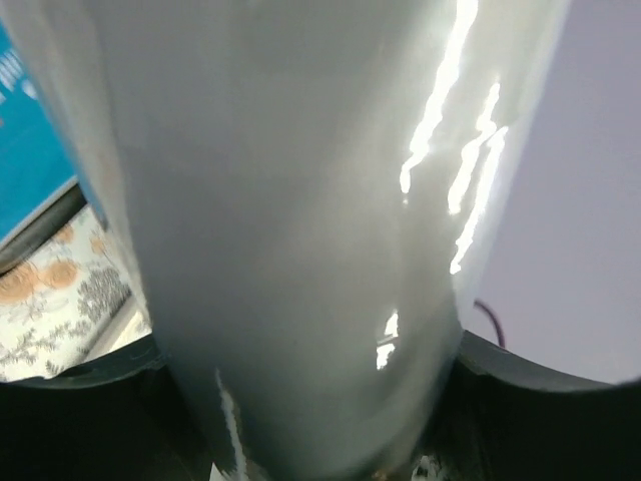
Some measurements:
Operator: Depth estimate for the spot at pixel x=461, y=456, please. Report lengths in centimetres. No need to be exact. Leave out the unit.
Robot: 6
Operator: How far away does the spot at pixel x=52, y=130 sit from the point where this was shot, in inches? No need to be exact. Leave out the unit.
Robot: 13
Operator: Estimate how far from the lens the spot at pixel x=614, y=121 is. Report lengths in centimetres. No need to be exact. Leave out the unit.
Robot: 64
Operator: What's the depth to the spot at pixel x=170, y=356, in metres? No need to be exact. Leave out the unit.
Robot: 0.07
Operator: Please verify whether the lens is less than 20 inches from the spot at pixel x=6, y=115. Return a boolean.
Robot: True
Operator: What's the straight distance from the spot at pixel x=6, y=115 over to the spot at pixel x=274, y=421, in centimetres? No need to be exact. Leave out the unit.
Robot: 35
